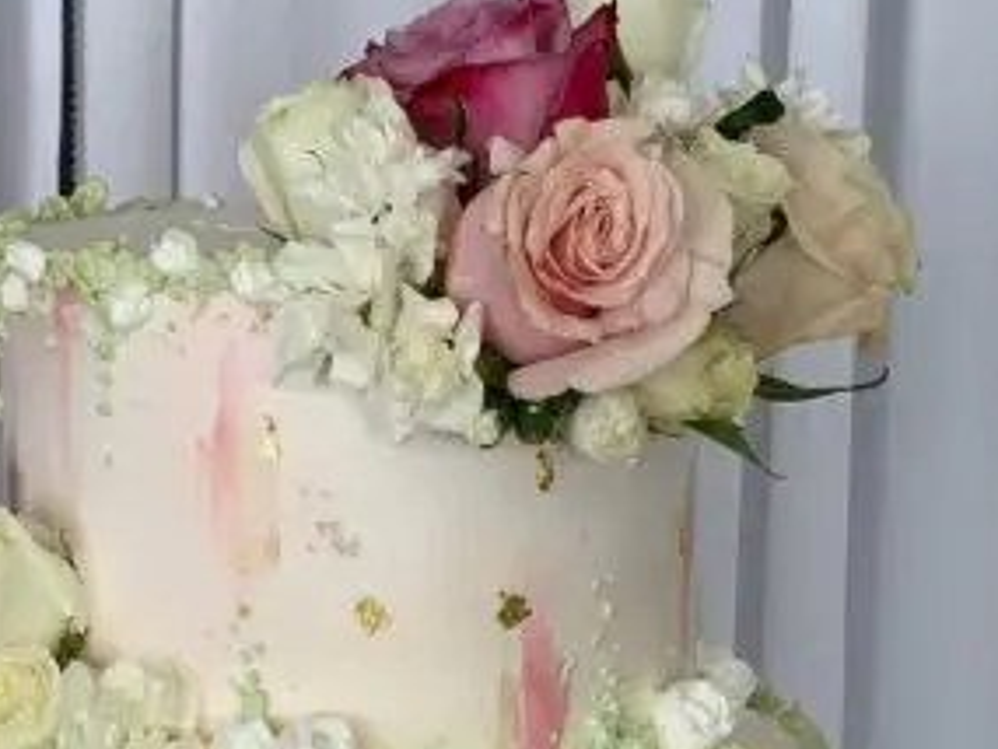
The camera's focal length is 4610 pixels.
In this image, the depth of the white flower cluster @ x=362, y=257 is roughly 36.3 inches.
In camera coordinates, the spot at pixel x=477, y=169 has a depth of 37.0 inches.
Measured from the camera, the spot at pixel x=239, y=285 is 37.1 inches away.
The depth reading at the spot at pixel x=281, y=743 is 37.2 inches.
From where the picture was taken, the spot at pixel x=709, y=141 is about 37.9 inches away.
